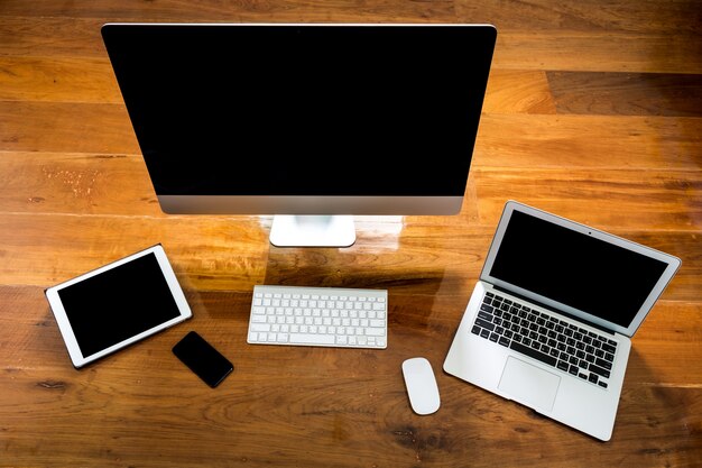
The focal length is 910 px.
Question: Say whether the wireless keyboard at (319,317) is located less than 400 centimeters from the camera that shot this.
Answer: Yep.

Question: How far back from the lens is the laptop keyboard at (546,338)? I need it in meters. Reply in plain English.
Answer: The laptop keyboard at (546,338) sits 1.755 meters from the camera.

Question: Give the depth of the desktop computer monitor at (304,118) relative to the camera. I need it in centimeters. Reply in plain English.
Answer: In this image, the depth of the desktop computer monitor at (304,118) is roughly 165.2 centimeters.

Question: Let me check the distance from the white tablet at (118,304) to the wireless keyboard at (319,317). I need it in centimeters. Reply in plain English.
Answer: Taking depth into account, the white tablet at (118,304) and the wireless keyboard at (319,317) are 39.2 centimeters apart.

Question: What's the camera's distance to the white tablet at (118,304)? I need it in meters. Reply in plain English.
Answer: The white tablet at (118,304) sits 1.777 meters from the camera.

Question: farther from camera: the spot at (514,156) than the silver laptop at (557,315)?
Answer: Yep.

